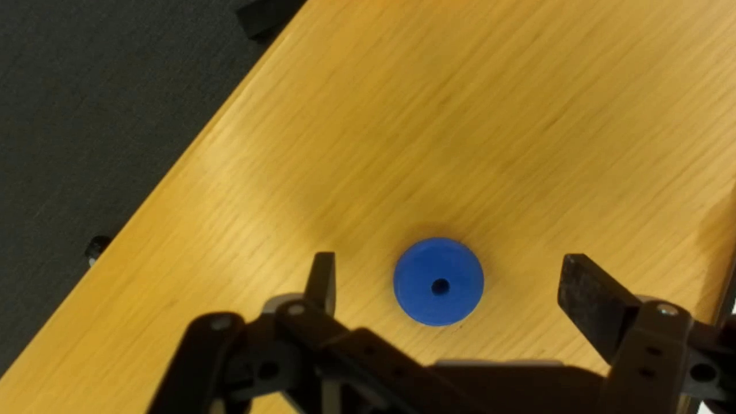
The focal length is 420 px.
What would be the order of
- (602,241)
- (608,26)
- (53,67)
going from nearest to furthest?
(608,26), (602,241), (53,67)

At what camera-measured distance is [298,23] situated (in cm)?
15.9

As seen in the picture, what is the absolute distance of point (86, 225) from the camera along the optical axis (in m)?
1.170

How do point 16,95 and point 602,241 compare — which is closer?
point 602,241

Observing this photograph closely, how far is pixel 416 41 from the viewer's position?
16.1cm

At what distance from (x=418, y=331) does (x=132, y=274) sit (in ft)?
0.415

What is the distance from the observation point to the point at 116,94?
1.082m

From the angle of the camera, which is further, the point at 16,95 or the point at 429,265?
the point at 16,95

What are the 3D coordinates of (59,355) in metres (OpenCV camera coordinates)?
(-0.137, 0.064, 0.187)

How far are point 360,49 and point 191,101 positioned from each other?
105.9 centimetres

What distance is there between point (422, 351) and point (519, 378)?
0.106 m

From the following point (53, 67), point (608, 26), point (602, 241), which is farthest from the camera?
point (53, 67)

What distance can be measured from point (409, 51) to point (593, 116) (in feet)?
0.257

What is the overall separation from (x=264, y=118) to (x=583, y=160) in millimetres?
131

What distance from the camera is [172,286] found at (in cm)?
18.2

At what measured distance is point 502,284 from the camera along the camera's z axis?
0.611 feet

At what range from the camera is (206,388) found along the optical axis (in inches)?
3.36

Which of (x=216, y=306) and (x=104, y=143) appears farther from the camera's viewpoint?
(x=104, y=143)

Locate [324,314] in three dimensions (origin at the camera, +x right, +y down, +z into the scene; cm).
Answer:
(-1.2, 2.8, 11.4)

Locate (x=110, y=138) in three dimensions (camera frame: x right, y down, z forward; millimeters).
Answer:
(-683, -190, 1112)

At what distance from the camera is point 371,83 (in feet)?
0.540

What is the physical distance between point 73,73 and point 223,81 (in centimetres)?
37.8

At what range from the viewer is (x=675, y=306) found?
0.380 feet
